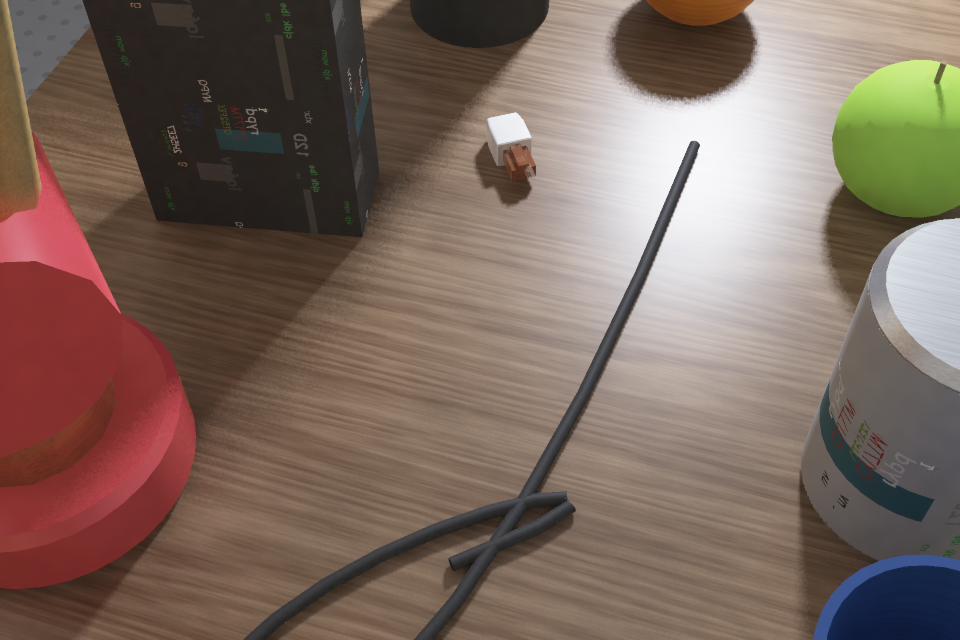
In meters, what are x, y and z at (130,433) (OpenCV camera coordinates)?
(-0.125, 0.041, 0.405)

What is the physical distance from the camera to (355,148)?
479 mm

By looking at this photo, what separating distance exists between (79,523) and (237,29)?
0.189 meters

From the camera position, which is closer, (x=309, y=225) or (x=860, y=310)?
(x=860, y=310)

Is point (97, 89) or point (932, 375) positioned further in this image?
point (97, 89)

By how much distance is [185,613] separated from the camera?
1.309 feet

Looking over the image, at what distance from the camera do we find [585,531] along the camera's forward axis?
41.7 cm

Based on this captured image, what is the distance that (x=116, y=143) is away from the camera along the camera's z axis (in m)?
0.553

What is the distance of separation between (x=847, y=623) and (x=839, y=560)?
11.3 centimetres

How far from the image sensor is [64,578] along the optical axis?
401 millimetres

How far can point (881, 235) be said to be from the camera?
0.508m

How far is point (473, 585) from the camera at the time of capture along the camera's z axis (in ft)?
1.312

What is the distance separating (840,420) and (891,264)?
0.059m

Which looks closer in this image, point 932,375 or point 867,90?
point 932,375

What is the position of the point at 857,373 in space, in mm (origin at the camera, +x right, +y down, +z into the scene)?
(120, 17, 361)

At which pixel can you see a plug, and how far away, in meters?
(511,145), 0.530 meters

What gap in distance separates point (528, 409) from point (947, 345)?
171mm

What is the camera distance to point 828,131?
0.552m
